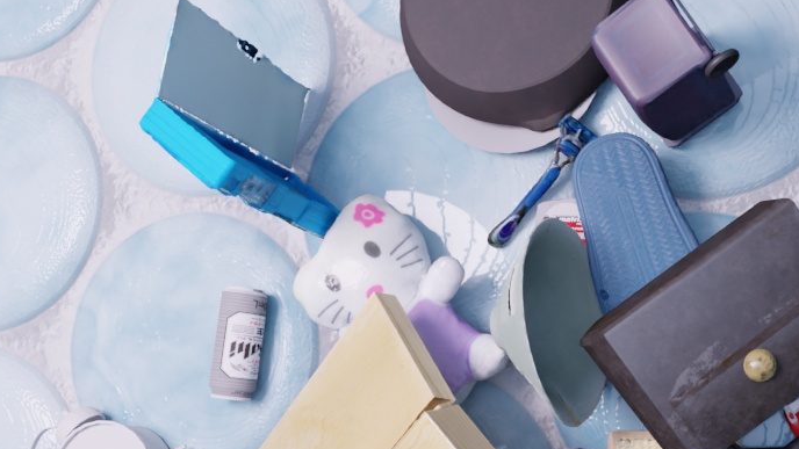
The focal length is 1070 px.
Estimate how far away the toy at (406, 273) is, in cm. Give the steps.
Edges: (322, 239), (504, 368)
Real size: about 20.2 cm
Size in pixels = sqrt((504 - 322)^2 + (368 - 239)^2) = 223 px
Distance from the camera = focal length * real size / size in pixels = 1070 * 20.2 / 223 = 96.9 cm
